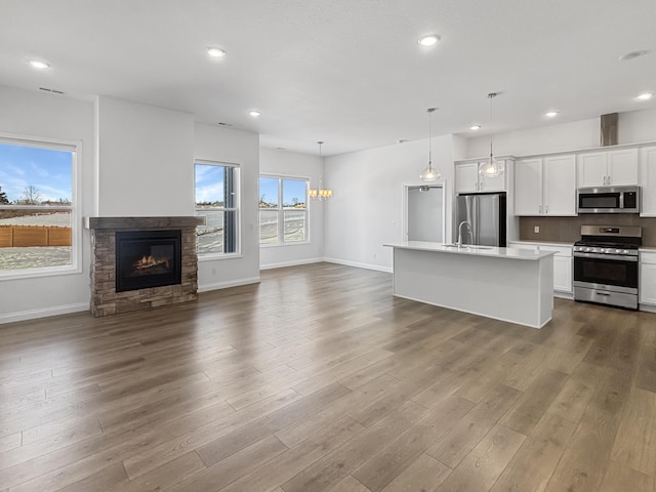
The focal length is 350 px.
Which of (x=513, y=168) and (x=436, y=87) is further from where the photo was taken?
(x=513, y=168)

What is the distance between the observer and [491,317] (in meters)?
4.85

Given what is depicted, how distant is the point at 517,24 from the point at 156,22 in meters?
3.14

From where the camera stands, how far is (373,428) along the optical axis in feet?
7.81

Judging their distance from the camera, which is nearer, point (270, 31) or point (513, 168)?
point (270, 31)

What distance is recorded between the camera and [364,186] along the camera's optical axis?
923cm

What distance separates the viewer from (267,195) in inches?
361

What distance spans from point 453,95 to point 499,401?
4.00m

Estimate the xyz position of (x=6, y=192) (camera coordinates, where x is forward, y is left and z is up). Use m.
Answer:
(4.81, 4.38, 0.73)

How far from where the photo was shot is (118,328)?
4508mm

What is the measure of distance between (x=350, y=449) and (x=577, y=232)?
6.18m

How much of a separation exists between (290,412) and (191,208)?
442cm

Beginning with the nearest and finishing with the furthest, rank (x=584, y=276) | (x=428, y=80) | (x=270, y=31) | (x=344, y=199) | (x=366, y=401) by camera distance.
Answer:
(x=366, y=401) → (x=270, y=31) → (x=428, y=80) → (x=584, y=276) → (x=344, y=199)

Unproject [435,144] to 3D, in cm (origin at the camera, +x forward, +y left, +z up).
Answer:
(757, -230, 219)

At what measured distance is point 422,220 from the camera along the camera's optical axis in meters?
7.98

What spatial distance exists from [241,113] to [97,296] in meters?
3.54

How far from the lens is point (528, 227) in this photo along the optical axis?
695 cm

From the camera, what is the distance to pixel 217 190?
23.3 ft

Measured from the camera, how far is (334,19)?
3.02 meters

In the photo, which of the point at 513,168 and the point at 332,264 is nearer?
the point at 513,168

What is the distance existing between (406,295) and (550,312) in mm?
2076

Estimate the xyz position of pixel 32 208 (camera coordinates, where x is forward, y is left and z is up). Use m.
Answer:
(4.97, 4.17, 0.53)

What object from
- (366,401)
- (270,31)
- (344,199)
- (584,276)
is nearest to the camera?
(366,401)
